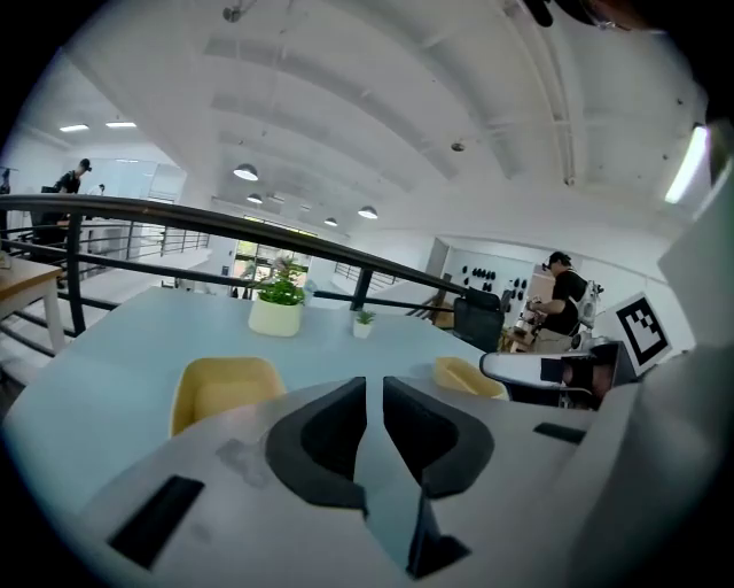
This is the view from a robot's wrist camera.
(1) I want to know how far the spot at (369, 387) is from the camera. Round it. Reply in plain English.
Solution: The estimated depth of the spot at (369, 387) from the camera is 1 foot.
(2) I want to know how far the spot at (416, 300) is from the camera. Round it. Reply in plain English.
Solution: The estimated depth of the spot at (416, 300) from the camera is 11 feet.
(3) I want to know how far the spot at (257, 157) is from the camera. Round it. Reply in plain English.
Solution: The estimated depth of the spot at (257, 157) from the camera is 11 feet.
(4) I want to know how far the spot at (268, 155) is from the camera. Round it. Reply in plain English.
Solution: The estimated depth of the spot at (268, 155) from the camera is 11 feet.
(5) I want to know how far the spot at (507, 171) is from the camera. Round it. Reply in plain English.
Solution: The estimated depth of the spot at (507, 171) from the camera is 8 feet.
